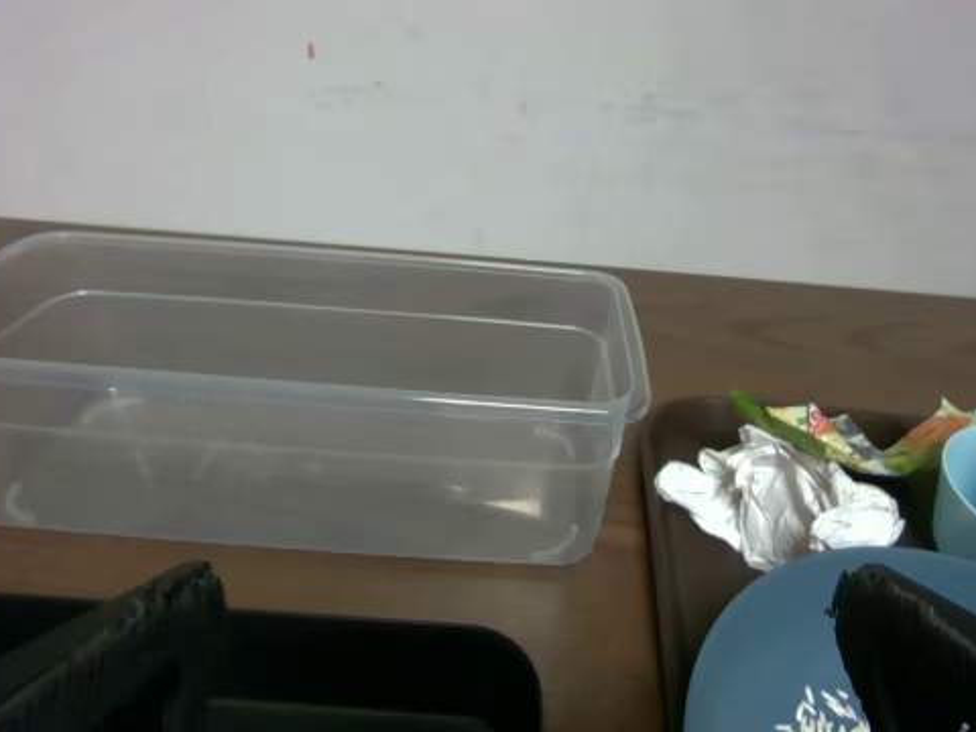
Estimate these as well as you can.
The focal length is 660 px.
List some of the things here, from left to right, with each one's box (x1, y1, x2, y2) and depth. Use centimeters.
- brown tray: [640, 396, 937, 730], 30.8 cm
- crumpled white tissue: [655, 425, 905, 571], 32.3 cm

